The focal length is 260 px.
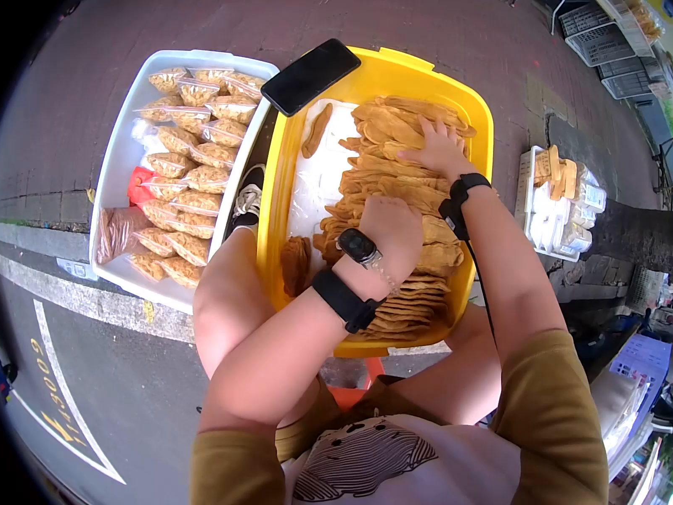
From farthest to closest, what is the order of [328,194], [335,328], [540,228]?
[540,228] → [328,194] → [335,328]

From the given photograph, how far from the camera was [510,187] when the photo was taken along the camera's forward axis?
771 millimetres

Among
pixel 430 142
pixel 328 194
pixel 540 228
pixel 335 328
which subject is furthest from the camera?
pixel 540 228

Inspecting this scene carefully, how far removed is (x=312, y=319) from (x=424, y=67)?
1.619 ft

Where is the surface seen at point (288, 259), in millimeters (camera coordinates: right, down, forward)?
(-102, 15, 542)

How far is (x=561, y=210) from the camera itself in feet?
2.14

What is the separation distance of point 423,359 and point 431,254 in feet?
2.44

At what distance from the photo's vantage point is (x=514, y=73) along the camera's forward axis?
696 mm

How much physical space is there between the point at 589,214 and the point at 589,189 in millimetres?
146

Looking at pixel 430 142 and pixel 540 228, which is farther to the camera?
pixel 540 228

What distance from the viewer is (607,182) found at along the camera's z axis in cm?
85.7

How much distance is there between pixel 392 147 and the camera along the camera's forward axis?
1.564 feet

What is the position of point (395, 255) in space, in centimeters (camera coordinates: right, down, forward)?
(5.2, 0.3, 22.2)

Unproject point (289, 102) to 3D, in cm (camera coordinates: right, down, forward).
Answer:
(-8.1, -23.4, 35.4)

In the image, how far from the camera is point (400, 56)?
384mm

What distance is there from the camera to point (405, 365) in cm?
102.9

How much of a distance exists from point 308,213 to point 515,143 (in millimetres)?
818

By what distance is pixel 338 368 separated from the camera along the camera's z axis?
97.8cm

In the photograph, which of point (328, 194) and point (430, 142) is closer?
point (430, 142)

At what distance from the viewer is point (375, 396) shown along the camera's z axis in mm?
454

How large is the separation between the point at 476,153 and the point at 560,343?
0.43 m

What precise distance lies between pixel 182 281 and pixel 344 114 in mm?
555

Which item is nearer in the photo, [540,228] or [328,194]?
[328,194]
